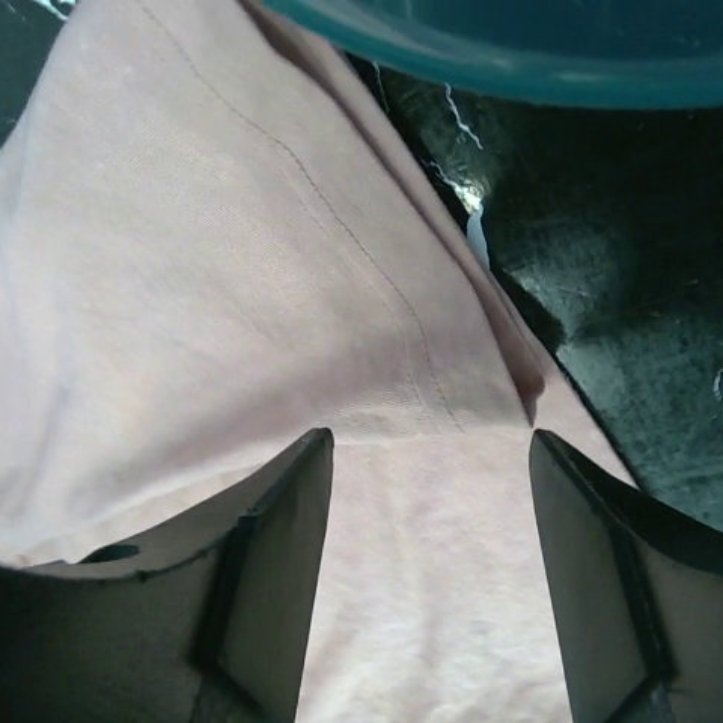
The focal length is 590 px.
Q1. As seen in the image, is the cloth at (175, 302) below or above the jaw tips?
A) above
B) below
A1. A

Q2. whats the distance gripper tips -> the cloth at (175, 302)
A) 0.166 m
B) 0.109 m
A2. B

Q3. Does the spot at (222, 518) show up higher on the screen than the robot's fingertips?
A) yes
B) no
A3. B

